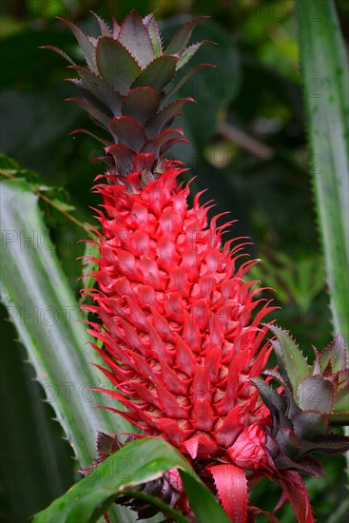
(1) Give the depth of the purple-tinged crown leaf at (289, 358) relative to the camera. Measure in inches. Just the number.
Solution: 22.2
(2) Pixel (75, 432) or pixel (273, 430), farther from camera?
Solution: pixel (75, 432)
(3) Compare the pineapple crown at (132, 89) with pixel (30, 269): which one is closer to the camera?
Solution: pineapple crown at (132, 89)
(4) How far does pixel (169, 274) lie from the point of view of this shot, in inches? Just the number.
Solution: 23.1
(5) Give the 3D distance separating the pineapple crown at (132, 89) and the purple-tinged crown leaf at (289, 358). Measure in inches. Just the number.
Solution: 6.8
